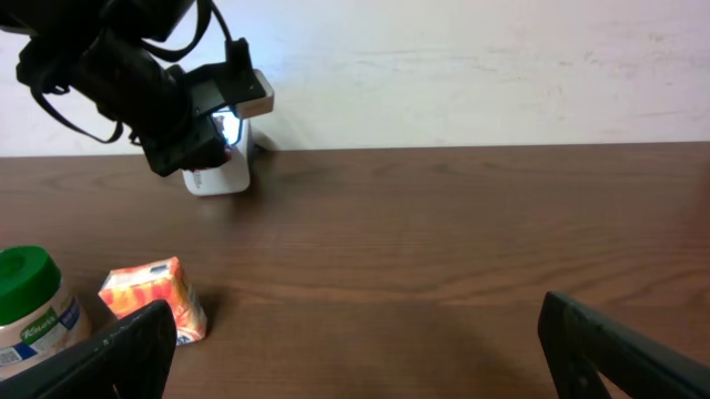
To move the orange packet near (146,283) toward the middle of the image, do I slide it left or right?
right
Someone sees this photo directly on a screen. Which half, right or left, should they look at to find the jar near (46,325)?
left
